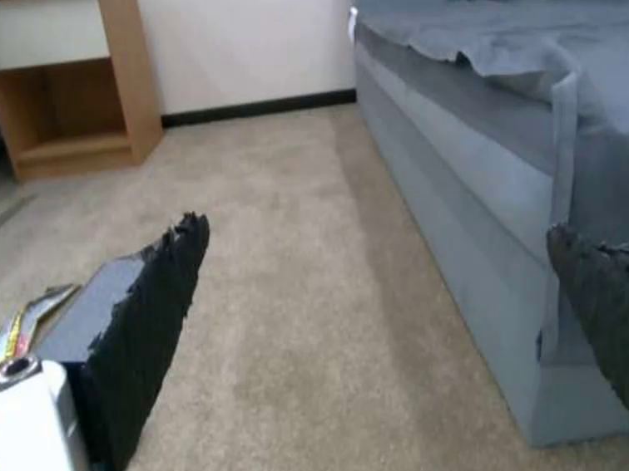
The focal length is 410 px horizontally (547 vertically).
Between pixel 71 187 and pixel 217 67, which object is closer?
pixel 71 187

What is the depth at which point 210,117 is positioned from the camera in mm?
1771

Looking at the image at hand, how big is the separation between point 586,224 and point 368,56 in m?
0.95

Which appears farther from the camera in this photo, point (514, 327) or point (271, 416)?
point (271, 416)

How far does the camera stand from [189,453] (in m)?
0.51

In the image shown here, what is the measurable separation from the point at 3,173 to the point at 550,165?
1776mm

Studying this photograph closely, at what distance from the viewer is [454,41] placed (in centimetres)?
53.9

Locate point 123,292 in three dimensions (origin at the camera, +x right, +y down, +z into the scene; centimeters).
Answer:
(-3.6, 0.8, 8.0)

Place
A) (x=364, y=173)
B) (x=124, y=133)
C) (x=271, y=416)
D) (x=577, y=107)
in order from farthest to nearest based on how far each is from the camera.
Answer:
1. (x=124, y=133)
2. (x=364, y=173)
3. (x=271, y=416)
4. (x=577, y=107)

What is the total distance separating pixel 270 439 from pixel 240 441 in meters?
0.04

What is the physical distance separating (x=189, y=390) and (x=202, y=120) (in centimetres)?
132.9

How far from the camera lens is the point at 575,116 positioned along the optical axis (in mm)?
289

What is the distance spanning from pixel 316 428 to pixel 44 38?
4.239ft

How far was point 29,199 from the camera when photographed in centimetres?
127.9

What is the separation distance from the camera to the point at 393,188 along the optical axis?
1057 mm

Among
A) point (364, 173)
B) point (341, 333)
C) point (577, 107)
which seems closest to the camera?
point (577, 107)

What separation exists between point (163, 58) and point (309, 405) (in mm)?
1483

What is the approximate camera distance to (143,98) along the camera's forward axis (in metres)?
1.53

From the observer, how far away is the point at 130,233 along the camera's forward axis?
1020 millimetres

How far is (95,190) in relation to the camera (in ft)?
4.21

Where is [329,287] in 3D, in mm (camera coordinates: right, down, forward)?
(29, 72, 745)

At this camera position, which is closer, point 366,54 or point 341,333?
point 341,333

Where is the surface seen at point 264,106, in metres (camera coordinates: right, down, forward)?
(-0.209, -0.421, 1.771)
